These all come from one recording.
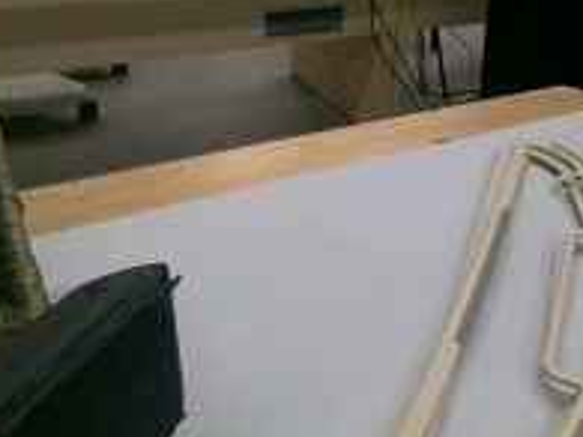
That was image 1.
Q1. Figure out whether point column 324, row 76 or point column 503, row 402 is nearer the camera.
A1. Point column 503, row 402 is closest.

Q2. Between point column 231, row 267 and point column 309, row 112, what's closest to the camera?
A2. Closer: point column 231, row 267

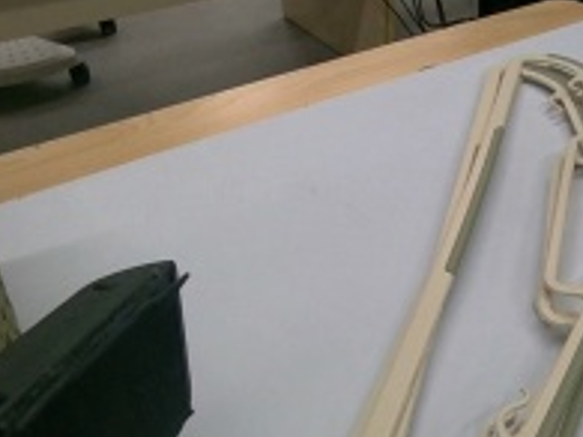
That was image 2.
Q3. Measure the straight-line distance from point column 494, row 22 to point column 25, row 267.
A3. About 1.6 ft apart.

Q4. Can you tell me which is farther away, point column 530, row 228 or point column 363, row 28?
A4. My answer is point column 363, row 28.

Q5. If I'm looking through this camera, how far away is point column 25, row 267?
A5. I'd say 1.2 ft.

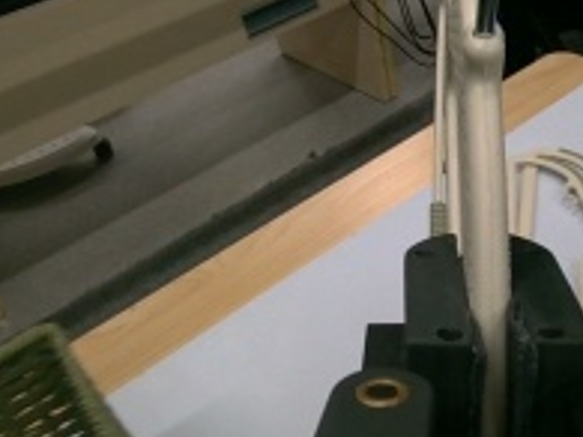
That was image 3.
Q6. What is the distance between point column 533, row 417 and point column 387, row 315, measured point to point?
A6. Roughly 1.3 ft in a straight line.

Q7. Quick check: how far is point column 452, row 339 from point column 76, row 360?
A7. roughly 1.0 ft

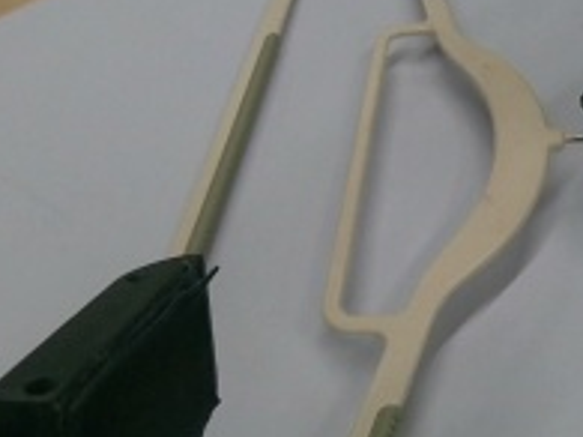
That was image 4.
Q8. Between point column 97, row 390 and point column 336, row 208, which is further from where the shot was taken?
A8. point column 336, row 208

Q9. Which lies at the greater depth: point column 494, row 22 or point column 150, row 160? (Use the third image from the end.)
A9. Point column 494, row 22 is further.

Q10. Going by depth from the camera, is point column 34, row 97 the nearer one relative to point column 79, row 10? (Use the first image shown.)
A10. no

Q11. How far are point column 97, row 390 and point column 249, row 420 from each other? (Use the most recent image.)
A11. approx 0.4 ft

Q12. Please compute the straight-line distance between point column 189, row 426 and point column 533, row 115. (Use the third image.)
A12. That's roughly 1.5 ft.

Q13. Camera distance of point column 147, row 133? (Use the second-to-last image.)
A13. The depth is 6.8 ft.

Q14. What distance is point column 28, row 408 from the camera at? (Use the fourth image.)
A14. Depth: 0.2 ft.

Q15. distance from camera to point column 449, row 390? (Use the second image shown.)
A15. Roughly 0.9 ft from the viewpoint.

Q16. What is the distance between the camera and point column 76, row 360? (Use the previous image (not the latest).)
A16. 1.1 ft from the camera.

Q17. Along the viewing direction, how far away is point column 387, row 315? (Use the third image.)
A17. It's about 1.5 ft away.

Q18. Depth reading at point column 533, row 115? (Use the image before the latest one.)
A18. Approximately 2.1 ft.

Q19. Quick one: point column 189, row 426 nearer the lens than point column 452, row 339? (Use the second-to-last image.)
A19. no

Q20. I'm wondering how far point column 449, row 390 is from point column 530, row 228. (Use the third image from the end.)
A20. It's about 0.4 ft.

